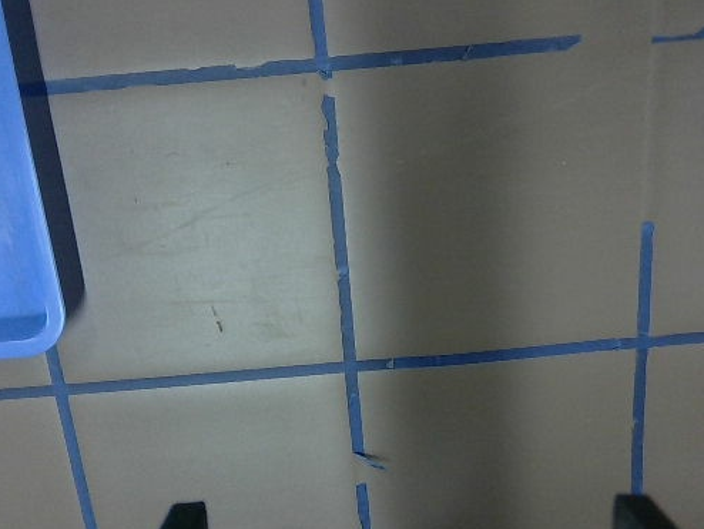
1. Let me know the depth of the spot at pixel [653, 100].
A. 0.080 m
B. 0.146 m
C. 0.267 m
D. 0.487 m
D
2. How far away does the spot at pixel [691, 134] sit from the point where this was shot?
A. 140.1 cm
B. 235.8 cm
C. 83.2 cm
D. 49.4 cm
D
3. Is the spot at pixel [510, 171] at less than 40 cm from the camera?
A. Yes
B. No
B
